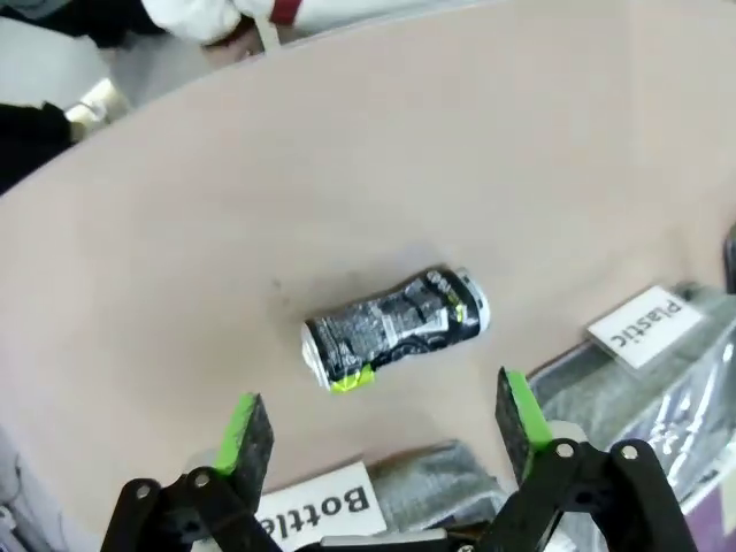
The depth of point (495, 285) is 346 mm.
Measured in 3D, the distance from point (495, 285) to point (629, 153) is 214 mm.
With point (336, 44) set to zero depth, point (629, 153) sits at 68 mm.
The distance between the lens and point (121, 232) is 280 mm.
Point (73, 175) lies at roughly 264 mm from the camera.
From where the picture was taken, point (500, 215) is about 338 mm away.
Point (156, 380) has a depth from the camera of 300 mm.
